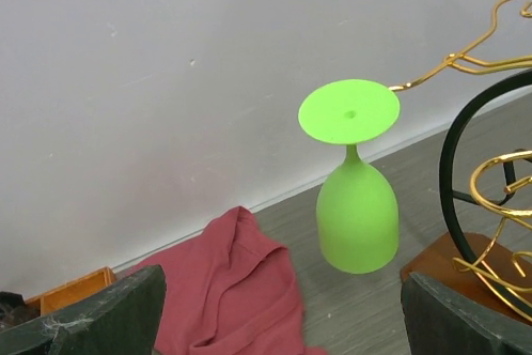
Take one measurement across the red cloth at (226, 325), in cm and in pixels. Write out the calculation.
True size: about 17.6 cm
Opposite edges: (158, 351), (300, 298)
Apparent size = sqrt((300 - 158)^2 + (351 - 298)^2) = 152 px
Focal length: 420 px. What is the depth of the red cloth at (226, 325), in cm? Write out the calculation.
Depth = focal length * true size / apparent size = 420 * 17.6 / 152 = 48.6 cm
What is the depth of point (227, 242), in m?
0.564
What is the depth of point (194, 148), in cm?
55.5
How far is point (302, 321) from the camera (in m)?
0.499
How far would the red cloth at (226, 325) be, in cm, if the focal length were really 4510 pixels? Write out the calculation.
Depth = focal length * true size / apparent size = 4510 * 17.6 / 152 = 522.2 cm
